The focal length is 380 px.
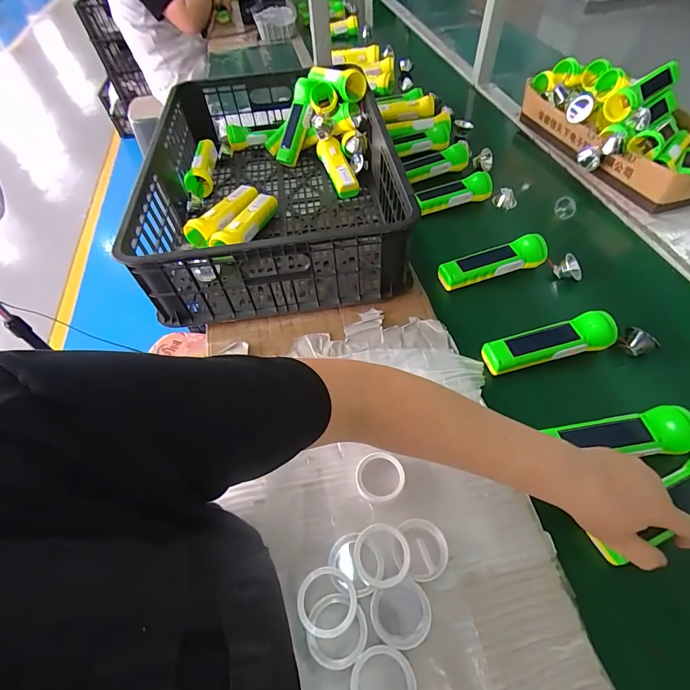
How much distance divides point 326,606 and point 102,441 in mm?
285

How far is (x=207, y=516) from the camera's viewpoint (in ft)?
0.735

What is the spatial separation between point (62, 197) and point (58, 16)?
0.777m

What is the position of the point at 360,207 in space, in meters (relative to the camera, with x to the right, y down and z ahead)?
(0.028, -0.249, 0.686)

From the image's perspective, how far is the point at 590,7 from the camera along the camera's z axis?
1.777m

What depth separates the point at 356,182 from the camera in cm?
68.1

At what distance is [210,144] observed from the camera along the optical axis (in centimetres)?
69.5

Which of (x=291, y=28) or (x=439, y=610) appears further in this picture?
(x=291, y=28)

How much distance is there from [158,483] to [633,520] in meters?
0.370

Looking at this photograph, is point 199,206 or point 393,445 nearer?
point 393,445

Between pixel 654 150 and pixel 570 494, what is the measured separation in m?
0.580

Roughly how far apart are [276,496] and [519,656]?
10.19 inches

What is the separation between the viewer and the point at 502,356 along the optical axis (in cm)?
47.5

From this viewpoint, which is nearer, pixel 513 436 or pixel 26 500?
pixel 26 500

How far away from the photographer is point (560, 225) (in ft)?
2.599

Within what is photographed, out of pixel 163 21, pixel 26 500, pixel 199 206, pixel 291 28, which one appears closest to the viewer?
pixel 26 500

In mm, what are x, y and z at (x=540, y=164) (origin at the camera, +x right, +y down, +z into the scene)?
(418, -386, 811)

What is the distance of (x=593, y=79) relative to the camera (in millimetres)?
650

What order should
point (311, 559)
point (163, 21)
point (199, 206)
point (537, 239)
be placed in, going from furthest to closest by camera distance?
1. point (163, 21)
2. point (199, 206)
3. point (537, 239)
4. point (311, 559)

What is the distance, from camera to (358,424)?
315mm

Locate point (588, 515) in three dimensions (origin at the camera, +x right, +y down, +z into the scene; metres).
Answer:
(0.210, 0.147, 0.326)

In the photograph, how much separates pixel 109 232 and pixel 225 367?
2.171 metres

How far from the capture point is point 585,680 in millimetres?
311
